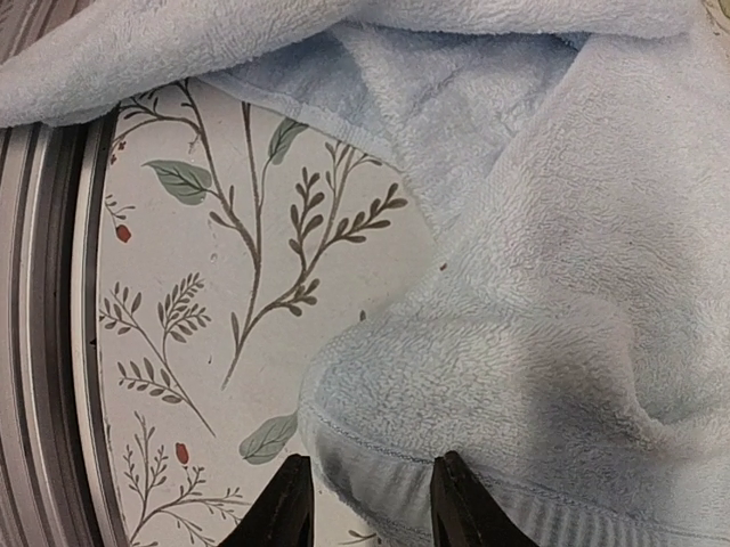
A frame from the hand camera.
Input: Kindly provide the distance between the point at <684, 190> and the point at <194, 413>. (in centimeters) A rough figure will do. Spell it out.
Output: Nineteen centimetres
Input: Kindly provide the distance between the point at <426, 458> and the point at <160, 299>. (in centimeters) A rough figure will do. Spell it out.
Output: Eleven centimetres
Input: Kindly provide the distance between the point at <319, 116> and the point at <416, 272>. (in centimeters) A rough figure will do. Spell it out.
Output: Six centimetres
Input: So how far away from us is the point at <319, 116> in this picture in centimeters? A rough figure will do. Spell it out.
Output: Thirteen centimetres
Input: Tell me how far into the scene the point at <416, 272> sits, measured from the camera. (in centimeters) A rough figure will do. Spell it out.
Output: Twelve centimetres
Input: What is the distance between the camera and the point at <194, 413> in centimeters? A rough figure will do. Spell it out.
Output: Twelve centimetres
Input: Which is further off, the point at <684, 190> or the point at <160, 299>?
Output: The point at <160, 299>
